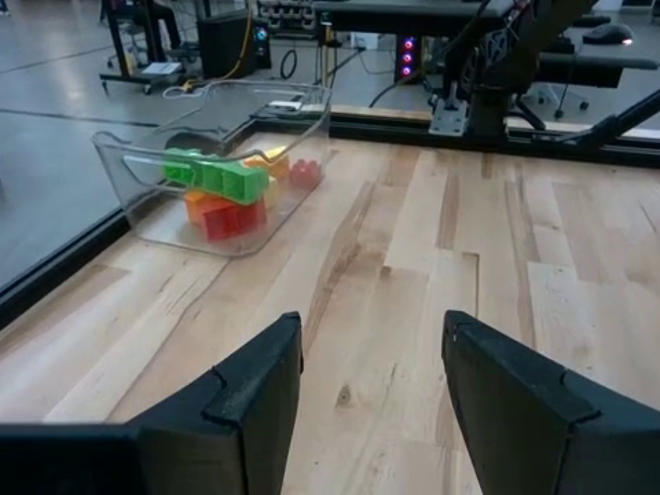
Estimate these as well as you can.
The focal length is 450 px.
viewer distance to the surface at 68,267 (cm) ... 40.8
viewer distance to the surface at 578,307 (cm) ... 36.3
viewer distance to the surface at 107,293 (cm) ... 38.6
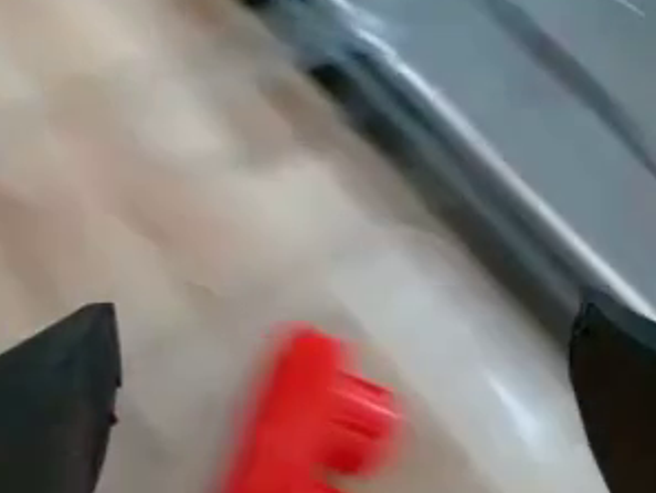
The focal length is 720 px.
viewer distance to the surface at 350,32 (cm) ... 28.9
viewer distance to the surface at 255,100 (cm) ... 28.1
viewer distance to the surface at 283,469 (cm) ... 17.7
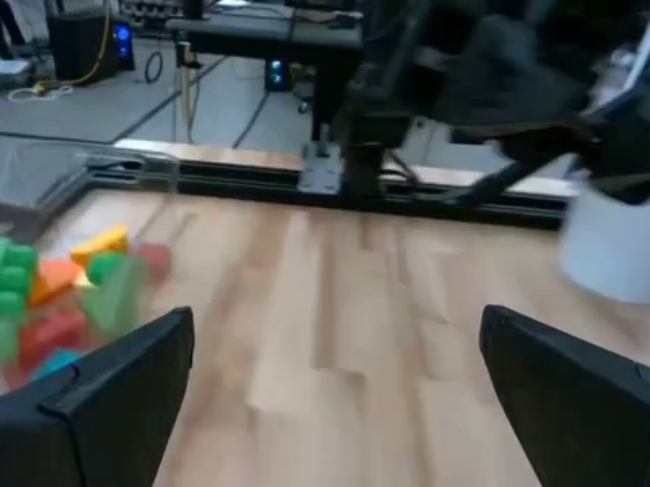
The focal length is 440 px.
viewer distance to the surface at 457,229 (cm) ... 57.2
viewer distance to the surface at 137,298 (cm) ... 36.8
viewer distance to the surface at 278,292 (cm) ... 43.1
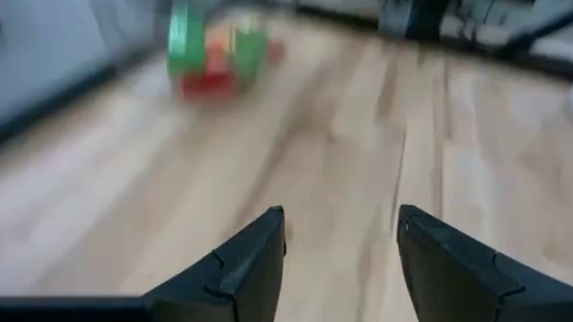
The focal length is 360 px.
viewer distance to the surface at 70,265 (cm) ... 26.3
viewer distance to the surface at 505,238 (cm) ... 30.5
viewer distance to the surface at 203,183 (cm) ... 33.2
